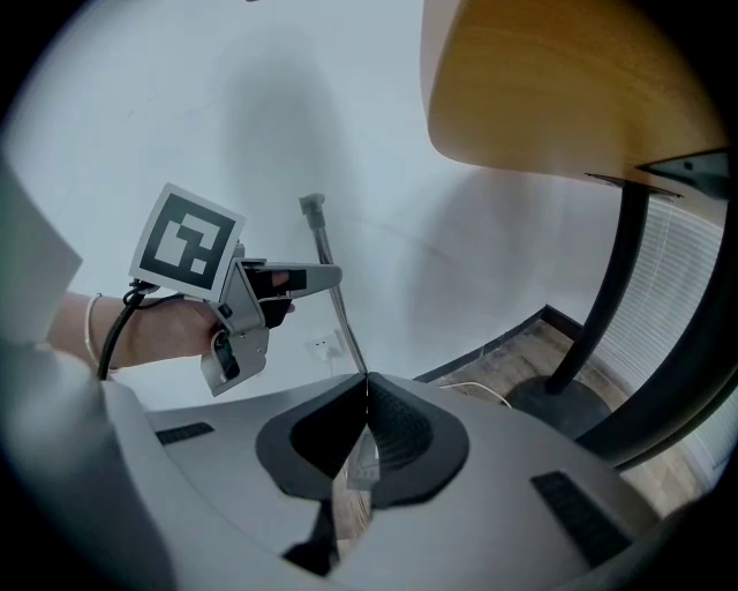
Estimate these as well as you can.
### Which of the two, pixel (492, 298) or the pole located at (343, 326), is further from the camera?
pixel (492, 298)

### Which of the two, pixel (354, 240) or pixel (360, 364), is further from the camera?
pixel (360, 364)

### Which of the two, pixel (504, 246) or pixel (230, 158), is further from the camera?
pixel (504, 246)

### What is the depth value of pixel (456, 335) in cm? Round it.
~53 cm

